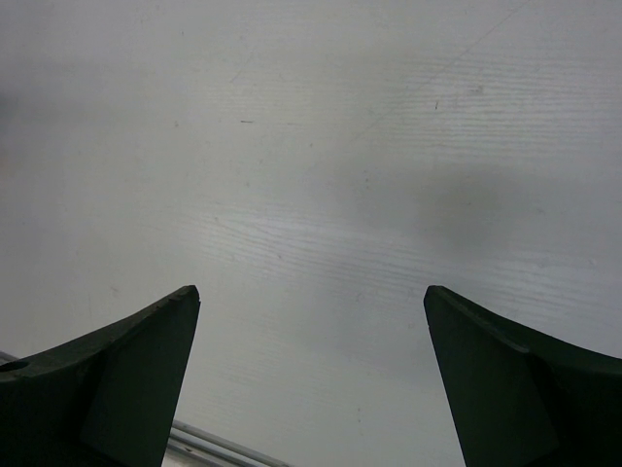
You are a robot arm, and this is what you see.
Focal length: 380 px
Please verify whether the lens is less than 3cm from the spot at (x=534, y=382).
No
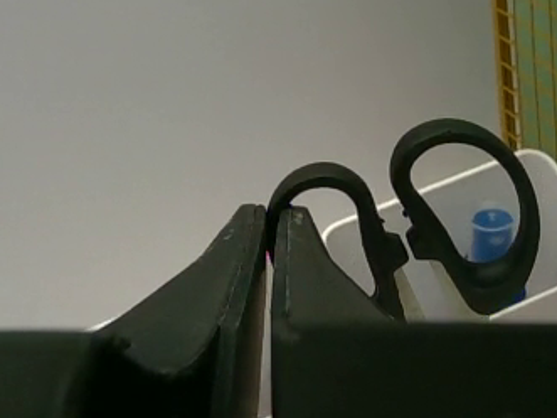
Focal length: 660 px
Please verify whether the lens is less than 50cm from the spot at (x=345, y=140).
Yes
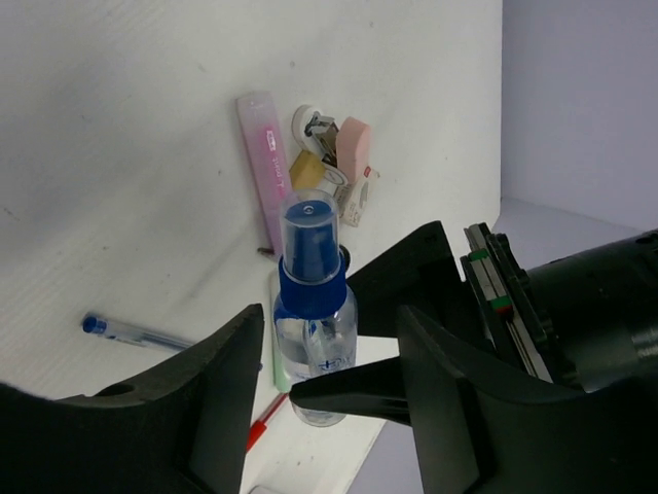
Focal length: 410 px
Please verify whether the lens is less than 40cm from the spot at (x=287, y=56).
Yes
